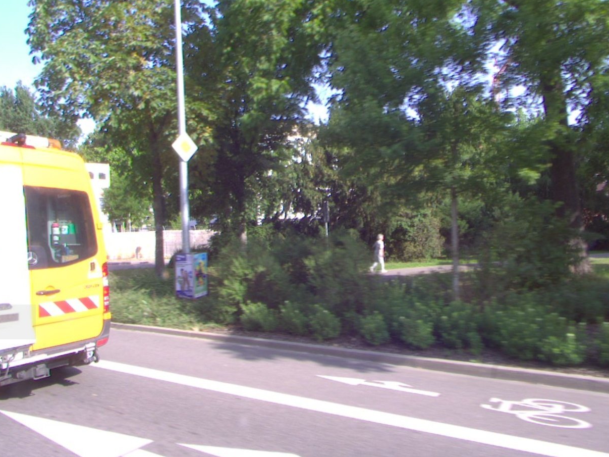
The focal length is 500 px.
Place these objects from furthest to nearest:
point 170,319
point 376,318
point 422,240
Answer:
point 422,240
point 170,319
point 376,318

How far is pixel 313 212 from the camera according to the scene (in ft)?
88.2

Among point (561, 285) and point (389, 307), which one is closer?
point (389, 307)

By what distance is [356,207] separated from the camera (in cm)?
2628

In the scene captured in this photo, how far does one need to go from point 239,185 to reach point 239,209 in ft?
3.56

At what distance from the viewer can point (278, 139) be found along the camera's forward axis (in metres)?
20.1

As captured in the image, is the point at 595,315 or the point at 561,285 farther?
the point at 561,285

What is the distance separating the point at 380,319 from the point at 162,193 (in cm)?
852

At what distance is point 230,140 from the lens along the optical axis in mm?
23345

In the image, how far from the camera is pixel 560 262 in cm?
854

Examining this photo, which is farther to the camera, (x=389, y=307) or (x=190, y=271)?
(x=190, y=271)

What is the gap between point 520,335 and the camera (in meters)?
5.96

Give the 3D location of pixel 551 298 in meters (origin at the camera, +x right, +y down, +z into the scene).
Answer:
(3.83, 1.04, 7.57)

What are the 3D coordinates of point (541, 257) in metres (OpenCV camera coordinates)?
(4.17, 0.49, 8.59)

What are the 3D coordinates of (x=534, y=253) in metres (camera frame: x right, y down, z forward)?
(4.00, 0.42, 8.53)

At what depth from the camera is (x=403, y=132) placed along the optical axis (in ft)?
26.1

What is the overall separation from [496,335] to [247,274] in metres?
4.22

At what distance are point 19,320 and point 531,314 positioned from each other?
569 cm

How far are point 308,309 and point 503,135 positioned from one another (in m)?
5.18

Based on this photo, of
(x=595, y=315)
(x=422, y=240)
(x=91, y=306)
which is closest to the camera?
(x=91, y=306)

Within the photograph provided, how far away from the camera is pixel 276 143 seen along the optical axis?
21.7m

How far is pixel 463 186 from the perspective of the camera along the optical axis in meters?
8.93

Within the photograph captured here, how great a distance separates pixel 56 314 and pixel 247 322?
3.76 metres
